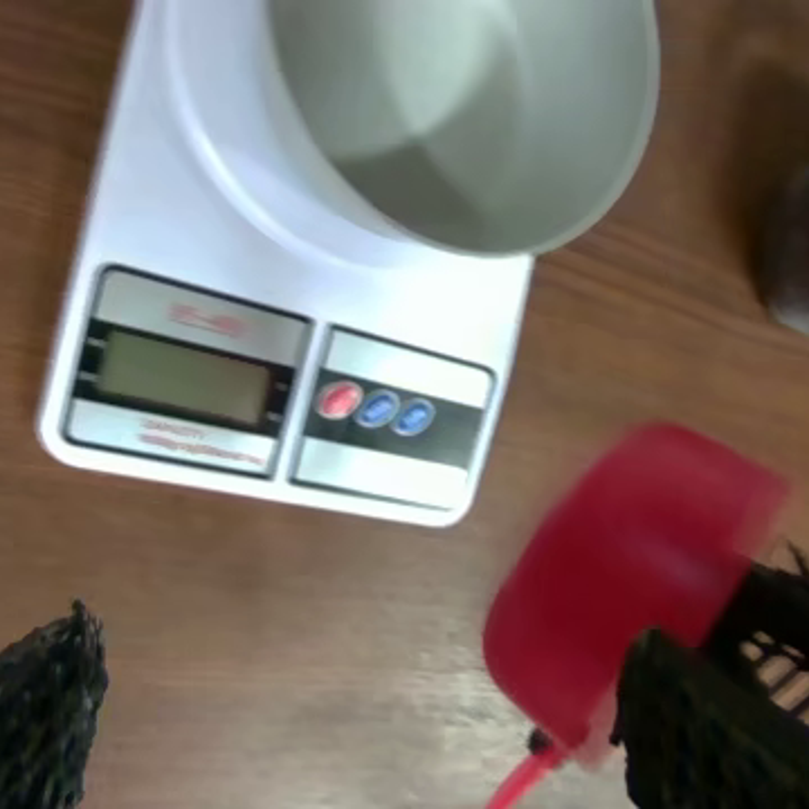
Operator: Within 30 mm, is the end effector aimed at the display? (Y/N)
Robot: N
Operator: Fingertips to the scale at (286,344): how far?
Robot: 157 mm
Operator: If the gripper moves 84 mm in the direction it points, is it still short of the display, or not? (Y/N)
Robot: Y
